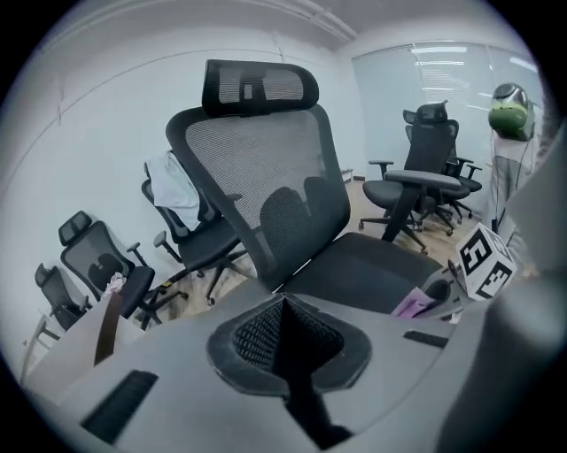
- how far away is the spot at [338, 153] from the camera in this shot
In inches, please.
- 74.9 in
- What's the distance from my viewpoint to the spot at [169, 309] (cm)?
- 89.1 cm
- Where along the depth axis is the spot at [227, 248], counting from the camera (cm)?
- 78.7 cm
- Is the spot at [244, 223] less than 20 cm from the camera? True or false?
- False
